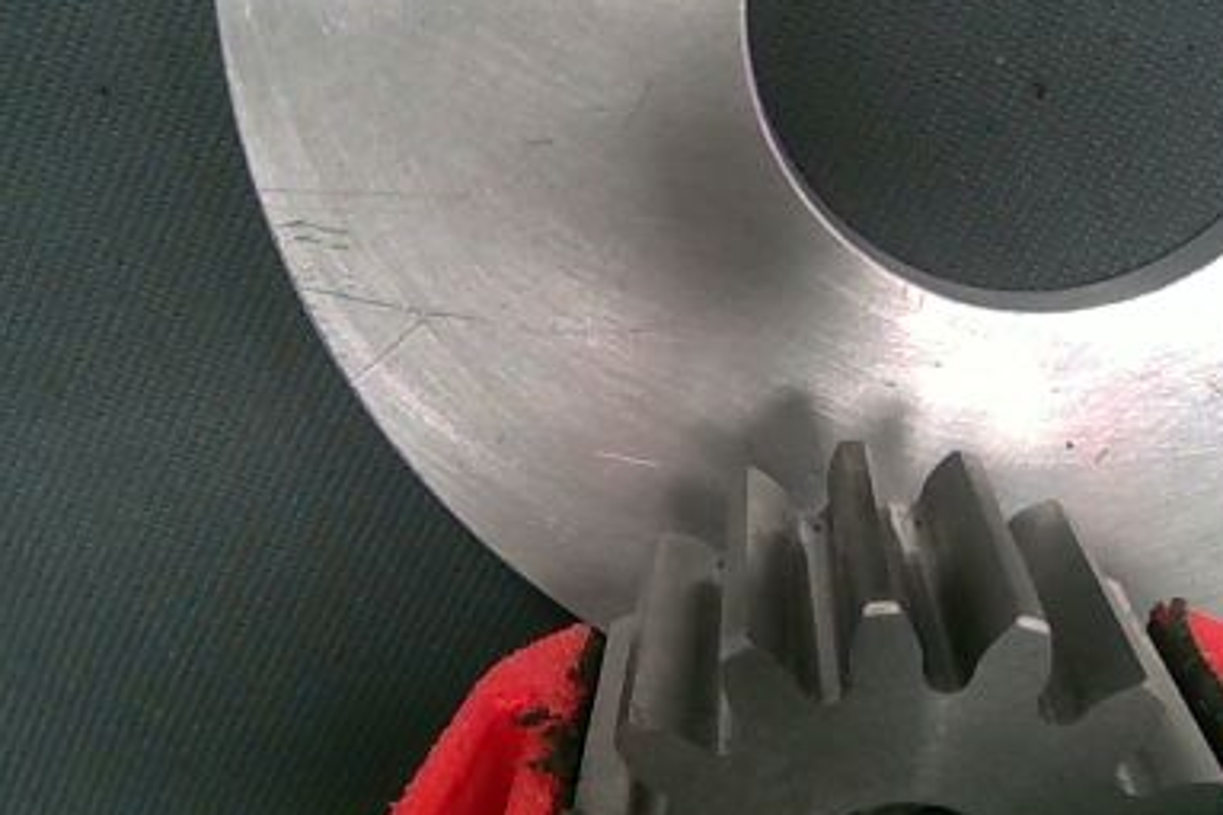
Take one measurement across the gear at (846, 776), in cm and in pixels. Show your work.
True size ≈ 3.9 cm
Endpoints: (582, 776), (1221, 776)
Size in the image = 1221 − 582 = 639 px
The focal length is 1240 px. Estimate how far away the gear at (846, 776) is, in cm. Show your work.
Distance = focal length × true size ÷ size in the image = 1240 × 3.9 ÷ 639 = 7.6 cm
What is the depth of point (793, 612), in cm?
7.8
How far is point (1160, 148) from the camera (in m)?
0.108
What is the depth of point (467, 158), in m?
0.104
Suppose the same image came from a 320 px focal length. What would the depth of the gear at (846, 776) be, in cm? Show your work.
Distance = focal length × true size ÷ size in the image = 320 × 3.9 ÷ 639 = 2.0 cm
